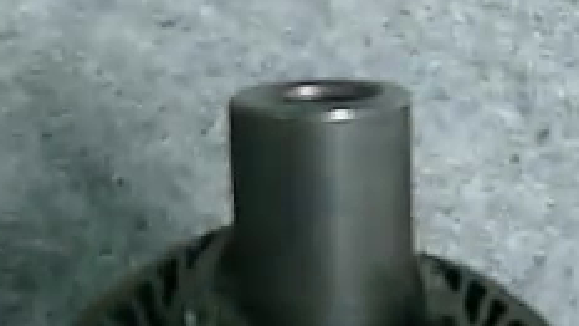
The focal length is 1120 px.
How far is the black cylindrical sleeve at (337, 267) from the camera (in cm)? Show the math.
Physical size ≈ 2.0 cm
Opposite edges: (230, 275), (419, 261)
Size in the image = √((419 - 230)² + (275 - 261)²) = 190 px
Distance from the camera = focal length · physical size / size in the image = 1120 · 2.0 / 190 = 11.8 cm
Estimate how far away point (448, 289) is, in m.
0.120
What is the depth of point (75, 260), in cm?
18.5
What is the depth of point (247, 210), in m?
0.114
